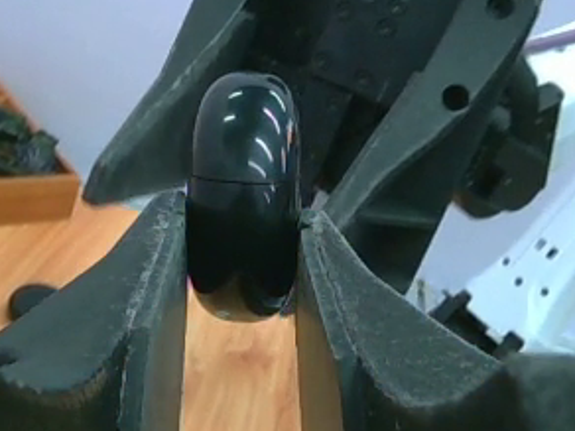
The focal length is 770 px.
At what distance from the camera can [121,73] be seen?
33.95 inches

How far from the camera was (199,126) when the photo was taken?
0.137m

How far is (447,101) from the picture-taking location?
22.5 centimetres

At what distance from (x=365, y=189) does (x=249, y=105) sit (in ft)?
0.233

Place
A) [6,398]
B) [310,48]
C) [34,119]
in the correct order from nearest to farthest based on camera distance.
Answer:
1. [6,398]
2. [310,48]
3. [34,119]

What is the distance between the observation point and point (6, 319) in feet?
2.003

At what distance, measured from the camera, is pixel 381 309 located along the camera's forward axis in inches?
3.70

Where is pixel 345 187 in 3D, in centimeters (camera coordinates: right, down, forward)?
(1.5, -0.7, 19.9)

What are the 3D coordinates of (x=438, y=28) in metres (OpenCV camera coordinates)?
(0.048, -0.059, 0.242)

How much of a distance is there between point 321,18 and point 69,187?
534 mm

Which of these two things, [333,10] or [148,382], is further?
[333,10]

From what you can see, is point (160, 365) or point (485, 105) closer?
point (160, 365)

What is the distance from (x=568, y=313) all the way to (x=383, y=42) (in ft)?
1.150

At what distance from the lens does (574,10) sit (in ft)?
2.453

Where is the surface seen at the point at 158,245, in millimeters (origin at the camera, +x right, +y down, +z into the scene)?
(-19, 4, 115)

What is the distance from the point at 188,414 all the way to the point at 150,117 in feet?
1.421

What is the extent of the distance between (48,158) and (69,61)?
17.9cm

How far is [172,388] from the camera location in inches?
4.46

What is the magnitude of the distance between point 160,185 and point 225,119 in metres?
0.090

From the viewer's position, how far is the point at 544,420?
3.5 centimetres

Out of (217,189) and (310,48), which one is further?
(310,48)

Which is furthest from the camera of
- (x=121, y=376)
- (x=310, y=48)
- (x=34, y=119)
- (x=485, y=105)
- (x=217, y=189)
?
(x=34, y=119)

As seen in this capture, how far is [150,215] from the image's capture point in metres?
0.132
